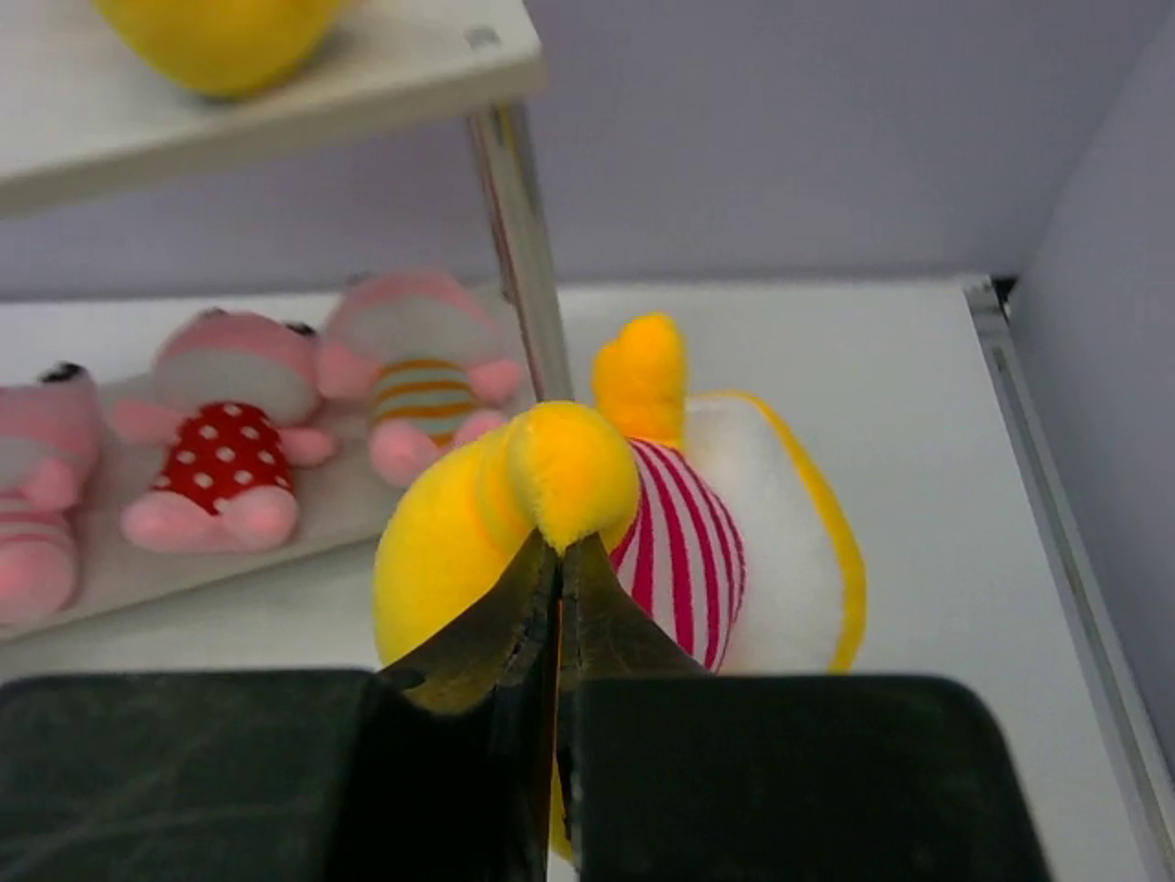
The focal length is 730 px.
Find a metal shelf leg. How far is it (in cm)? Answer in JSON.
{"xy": [500, 129], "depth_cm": 29.4}
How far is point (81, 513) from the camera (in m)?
0.506
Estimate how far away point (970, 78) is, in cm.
51.3
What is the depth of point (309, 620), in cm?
52.1
